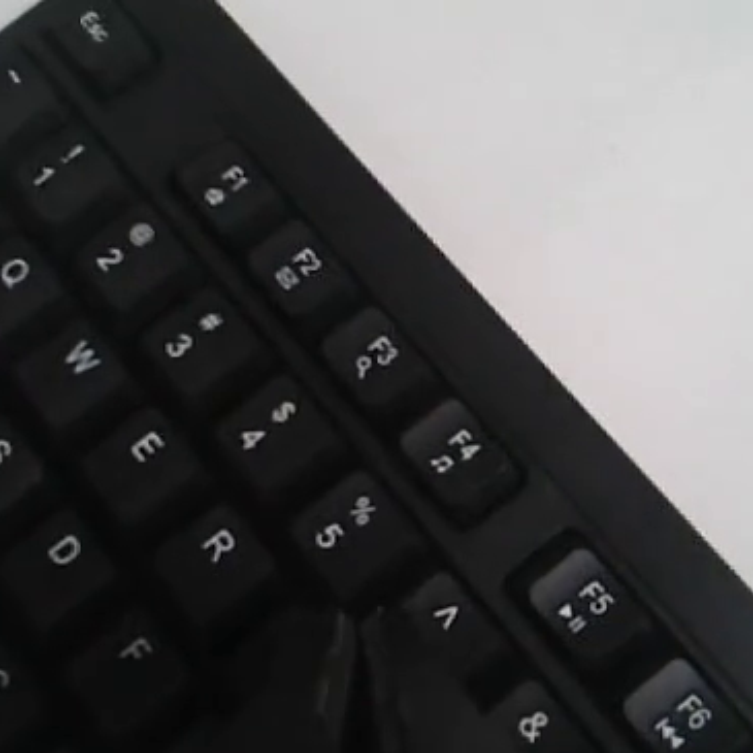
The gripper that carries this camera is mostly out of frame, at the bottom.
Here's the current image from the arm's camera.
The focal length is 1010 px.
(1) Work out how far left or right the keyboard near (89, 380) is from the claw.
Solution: left 4.0 centimetres
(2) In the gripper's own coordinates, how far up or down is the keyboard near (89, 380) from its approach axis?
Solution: up 2.9 centimetres
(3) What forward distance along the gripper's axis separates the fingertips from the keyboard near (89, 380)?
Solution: around 5.2 centimetres
